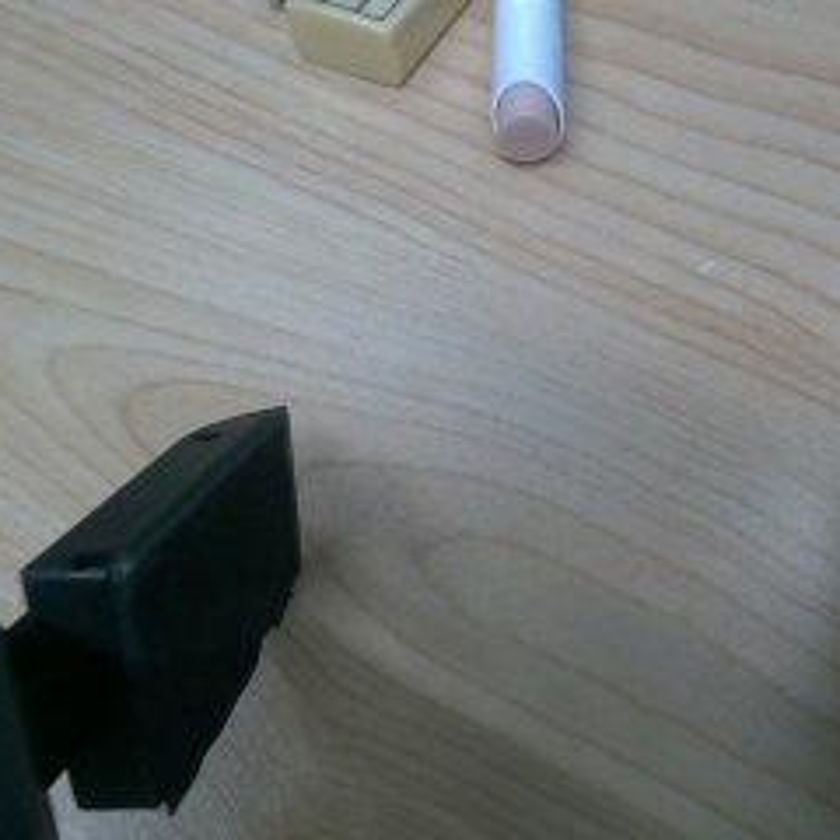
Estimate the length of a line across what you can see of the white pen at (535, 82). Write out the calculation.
Physical span ≈ 1.2 cm
Opposite edges: (491, 82), (561, 82)
Apparent span = 561 − 491 = 70 px
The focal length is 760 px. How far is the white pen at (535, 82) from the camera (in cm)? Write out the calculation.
Depth = focal length × physical span / apparent span = 760 × 1.2 / 70 = 13.0 cm
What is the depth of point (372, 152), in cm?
13.6
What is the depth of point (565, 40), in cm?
15.0
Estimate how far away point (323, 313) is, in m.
0.12
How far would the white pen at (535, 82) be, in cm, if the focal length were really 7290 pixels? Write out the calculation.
Depth = focal length × physical span / apparent span = 7290 × 1.2 / 70 = 125.0 cm
